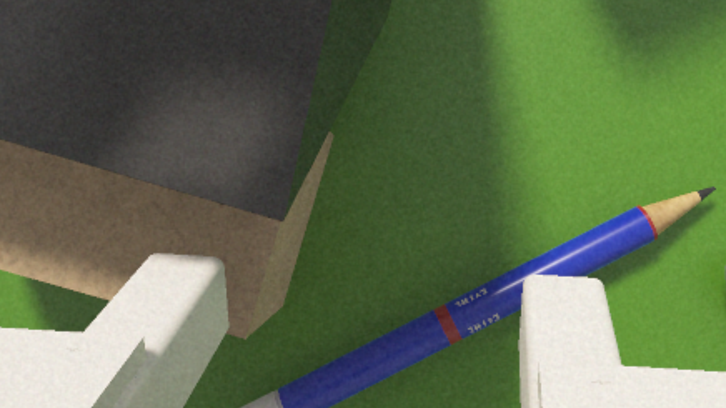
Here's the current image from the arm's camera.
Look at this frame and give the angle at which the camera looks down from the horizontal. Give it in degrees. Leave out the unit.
88
